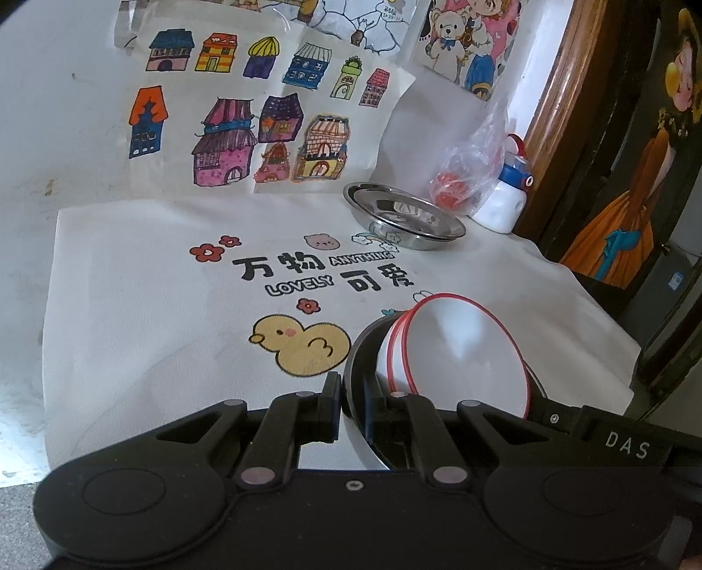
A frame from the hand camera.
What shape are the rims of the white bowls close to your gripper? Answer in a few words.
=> Round
Depth of the white printed tablecloth at (x=153, y=307) from the viewer?
=> 204 mm
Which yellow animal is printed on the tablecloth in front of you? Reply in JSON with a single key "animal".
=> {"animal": "duck"}
Estimate the distance between the camera and the blue cap at (x=514, y=176).
=> 527 mm
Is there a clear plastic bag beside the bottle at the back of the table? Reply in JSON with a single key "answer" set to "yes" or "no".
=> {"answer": "yes"}
Pick the farther one: the spot at (x=358, y=364) or the shallow stainless steel plate at (x=404, y=215).
=> the shallow stainless steel plate
